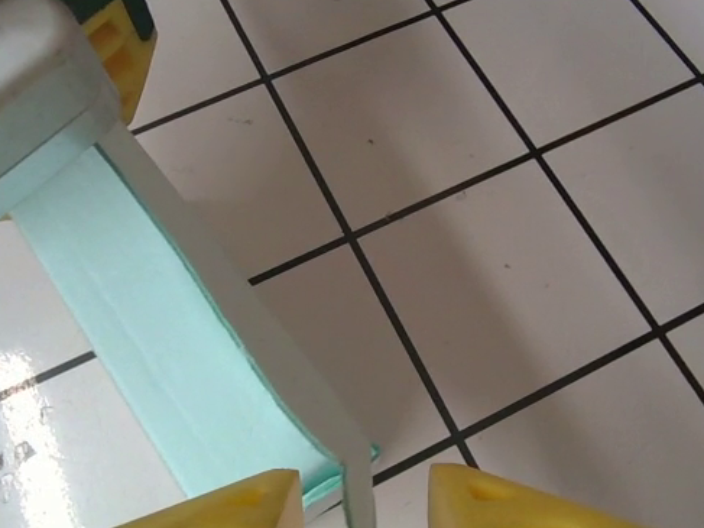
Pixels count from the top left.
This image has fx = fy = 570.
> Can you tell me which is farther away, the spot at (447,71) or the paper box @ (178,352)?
spot at (447,71)
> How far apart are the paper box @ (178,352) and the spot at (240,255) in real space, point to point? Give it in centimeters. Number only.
12.5
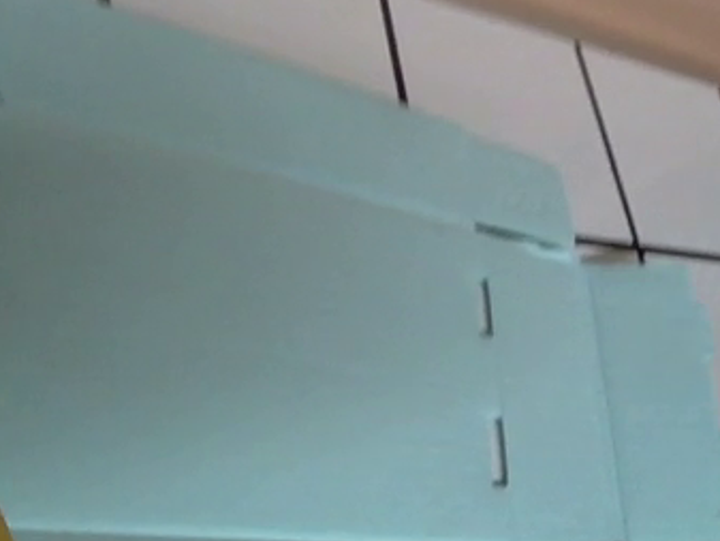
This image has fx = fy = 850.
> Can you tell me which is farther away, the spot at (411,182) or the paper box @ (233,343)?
spot at (411,182)
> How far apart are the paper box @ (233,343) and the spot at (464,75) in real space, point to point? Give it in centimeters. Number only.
14.6
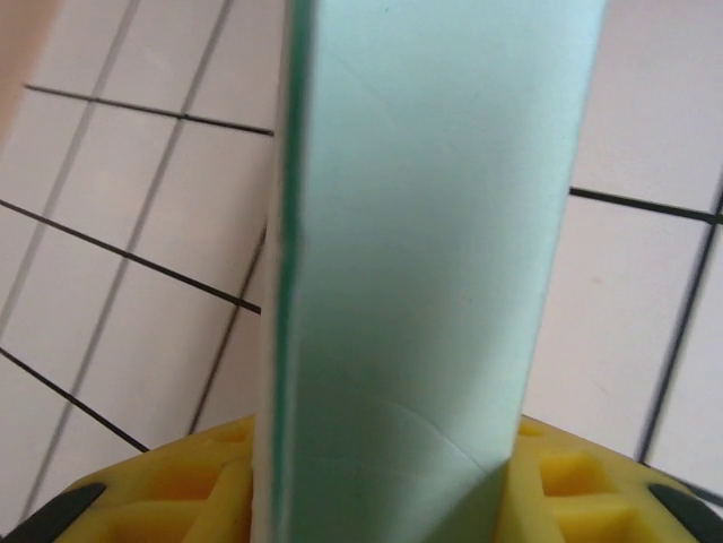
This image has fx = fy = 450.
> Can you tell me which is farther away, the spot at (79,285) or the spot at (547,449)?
spot at (79,285)
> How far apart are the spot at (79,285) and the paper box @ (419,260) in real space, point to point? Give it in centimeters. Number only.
31.9
